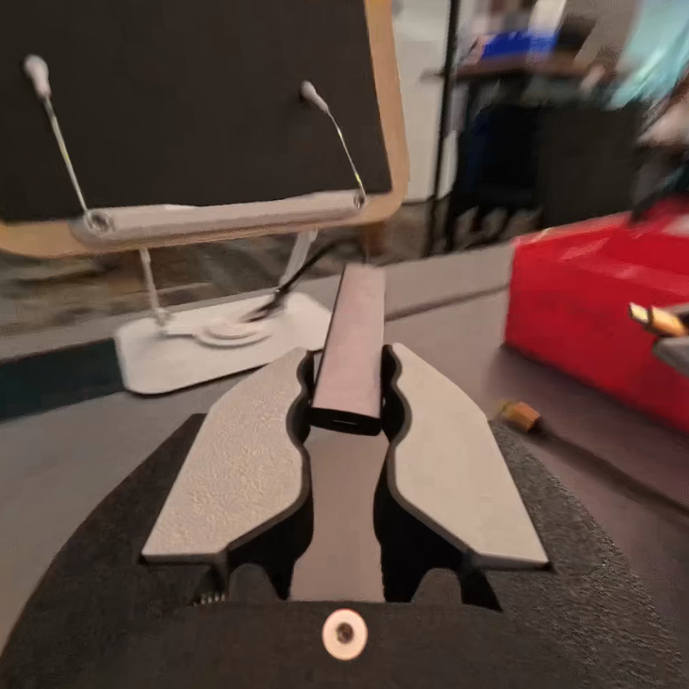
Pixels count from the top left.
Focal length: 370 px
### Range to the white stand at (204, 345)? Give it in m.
Its depth is about 0.385 m.

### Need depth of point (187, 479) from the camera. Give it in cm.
Its depth is about 7.4 cm.

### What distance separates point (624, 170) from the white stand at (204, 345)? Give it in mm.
It comes to 1561 mm.

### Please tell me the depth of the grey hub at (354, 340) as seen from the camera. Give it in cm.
The camera is 13.0 cm from the grey hub at (354, 340).

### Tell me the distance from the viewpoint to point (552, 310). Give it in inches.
Roughly 13.2 in from the viewpoint.

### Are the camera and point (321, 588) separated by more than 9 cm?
Yes.

